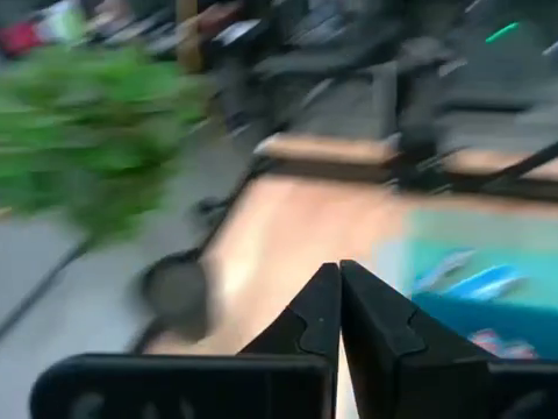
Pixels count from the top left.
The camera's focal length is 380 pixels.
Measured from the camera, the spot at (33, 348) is 194 cm away.
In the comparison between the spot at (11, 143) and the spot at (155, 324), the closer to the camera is the spot at (11, 143).
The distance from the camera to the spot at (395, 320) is 7 cm.
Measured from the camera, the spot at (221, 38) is 217 cm away.
